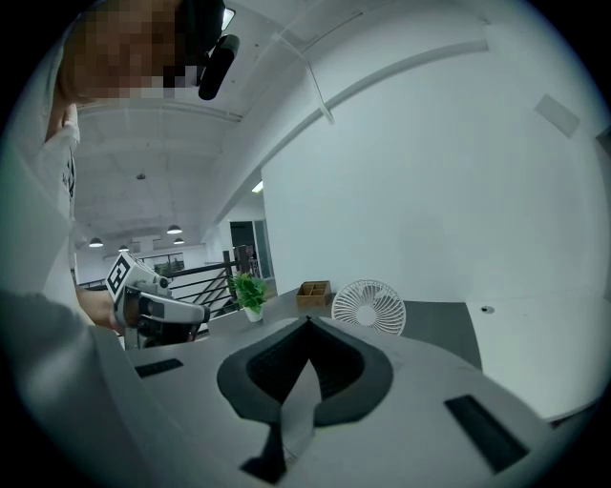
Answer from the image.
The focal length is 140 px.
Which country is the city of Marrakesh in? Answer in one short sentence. Marrakesh is in Morocco.
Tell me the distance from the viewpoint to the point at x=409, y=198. About 63.0 centimeters
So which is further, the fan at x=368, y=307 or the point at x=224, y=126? The point at x=224, y=126
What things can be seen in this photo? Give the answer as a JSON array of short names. ["fan", "potted plant", "brown box", "table", "person", "black-and-white square marker", "railing", "ceiling lamps", "wall", "gripper"]
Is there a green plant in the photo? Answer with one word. Yes
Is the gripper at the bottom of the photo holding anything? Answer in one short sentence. No, the gripper does not appear to be holding anything.
